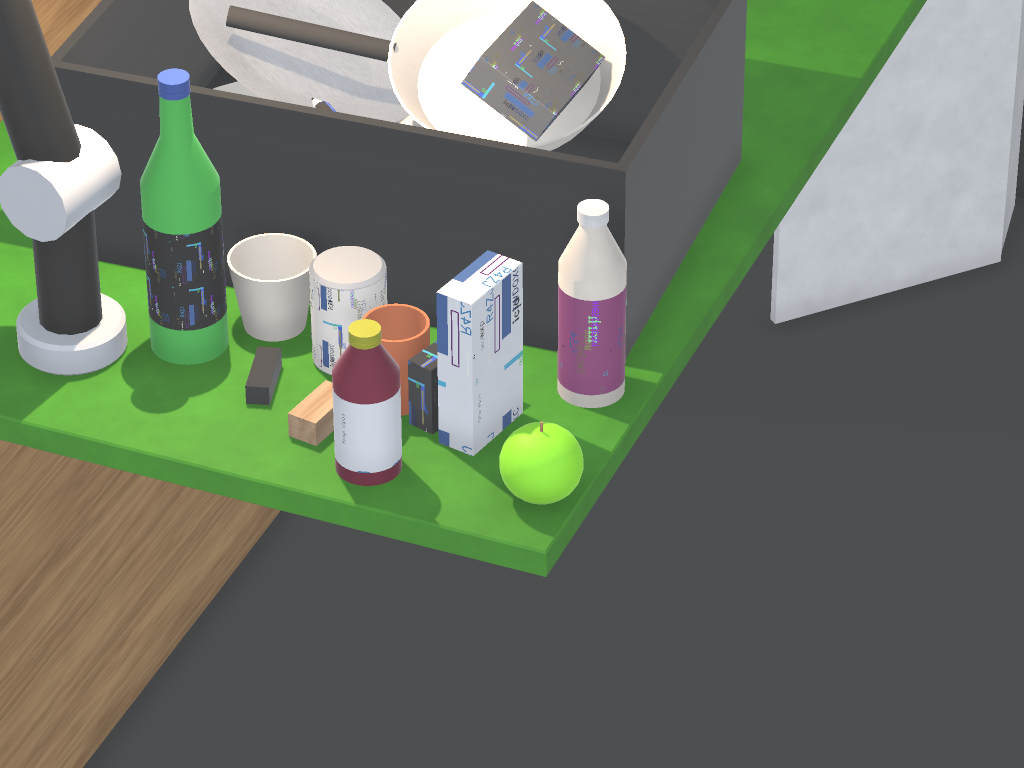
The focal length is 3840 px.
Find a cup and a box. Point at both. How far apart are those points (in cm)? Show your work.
Cup: at (272, 284), depth: about 371.0 cm
Box: at (533, 70), depth: about 376.9 cm
Difference across the image: about 32.9 cm
Depth difference = 376.9 - 371.0 = 5.9 cm
Straight-line distance = sqrt(difference across the image^2 + depth difference^2) = sqrt(32.9^2 + 5.9^2) = 33.4 cm
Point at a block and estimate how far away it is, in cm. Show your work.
Location: (313, 416)
Edge pixels: (293, 437), (332, 402)
Size in the image = sqrt((332 - 293)^2 + (437 - 402)^2) = 52 px
True size: about 5.0 cm
Depth = focal length * true size / size in the image = 3840 * 5.0 / 52 = 369.2 cm
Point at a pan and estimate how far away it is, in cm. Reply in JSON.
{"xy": [452, 51], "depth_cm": 391.9}
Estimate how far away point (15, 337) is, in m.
3.77
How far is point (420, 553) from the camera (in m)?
5.04
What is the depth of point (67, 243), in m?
3.65
